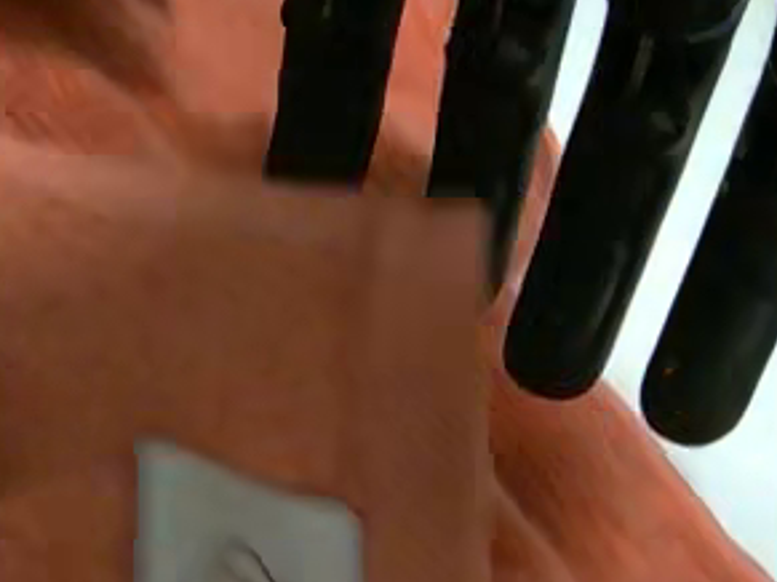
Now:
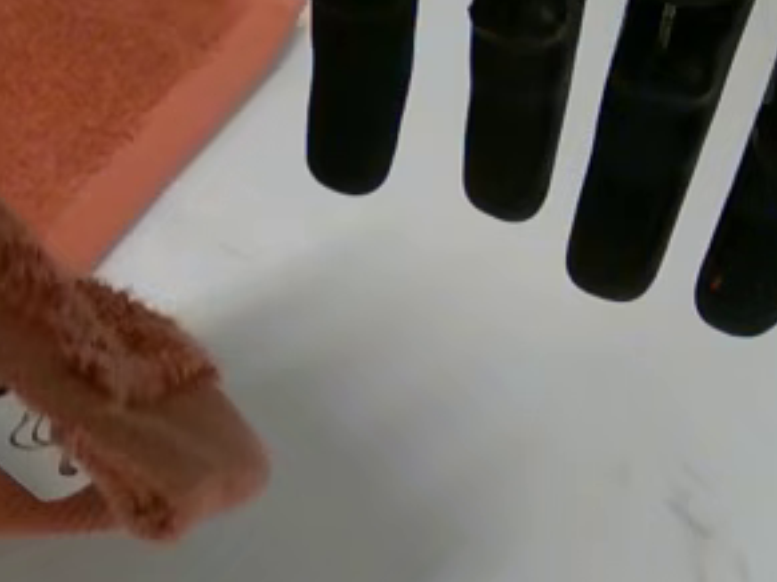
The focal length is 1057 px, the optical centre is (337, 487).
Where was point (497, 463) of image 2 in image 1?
out of view
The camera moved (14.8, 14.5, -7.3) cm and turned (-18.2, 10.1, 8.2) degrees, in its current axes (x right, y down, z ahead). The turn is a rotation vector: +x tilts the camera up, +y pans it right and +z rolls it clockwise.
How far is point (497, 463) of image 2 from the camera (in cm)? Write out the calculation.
Match in image 1: out of view, so can't triangulate
Depth by eye ≈ 29.0 cm
